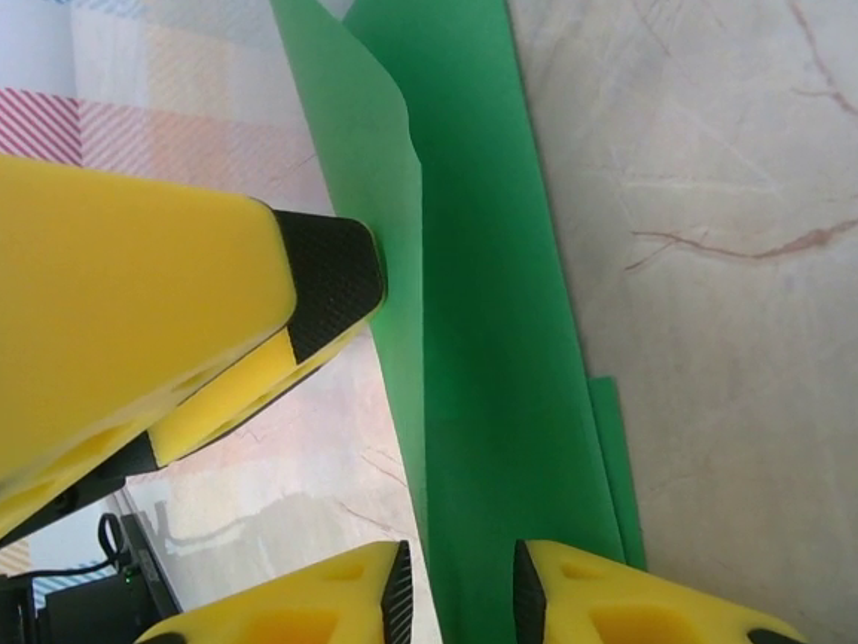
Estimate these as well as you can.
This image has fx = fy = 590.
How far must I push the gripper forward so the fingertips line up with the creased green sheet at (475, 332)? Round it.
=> 0.03 m
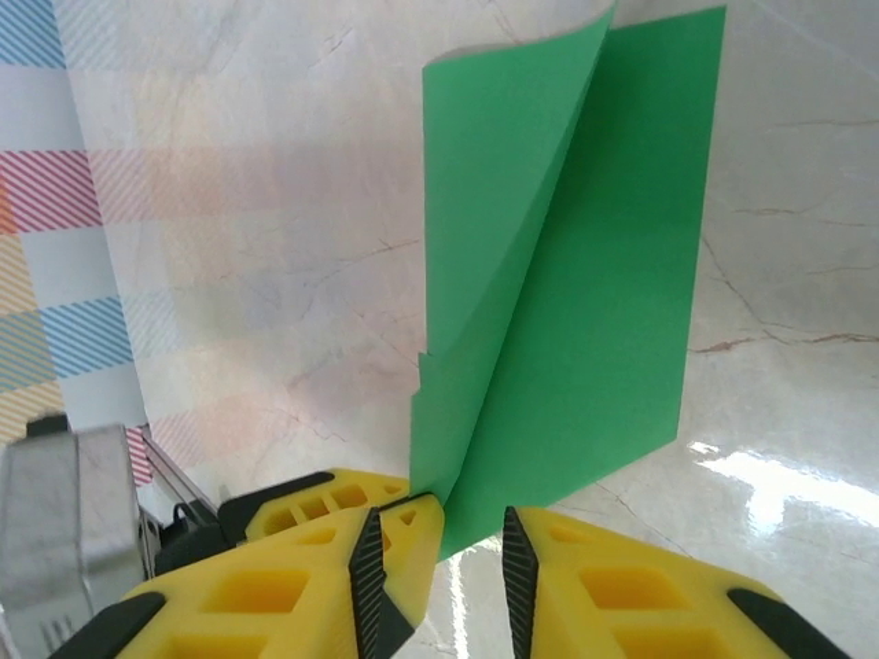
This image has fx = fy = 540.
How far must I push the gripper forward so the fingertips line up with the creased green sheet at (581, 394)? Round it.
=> 0.06 m
